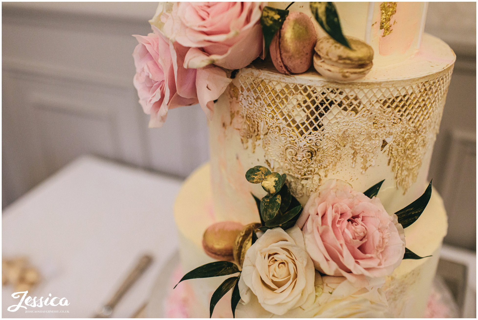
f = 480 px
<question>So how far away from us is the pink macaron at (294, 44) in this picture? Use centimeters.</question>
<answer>33.0</answer>
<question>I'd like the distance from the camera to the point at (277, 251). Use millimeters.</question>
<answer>350</answer>
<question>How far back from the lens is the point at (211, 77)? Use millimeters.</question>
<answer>360</answer>
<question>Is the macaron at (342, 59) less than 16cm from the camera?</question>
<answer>No</answer>
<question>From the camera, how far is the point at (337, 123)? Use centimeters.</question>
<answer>35.1</answer>
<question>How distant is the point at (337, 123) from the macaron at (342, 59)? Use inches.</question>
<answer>2.0</answer>
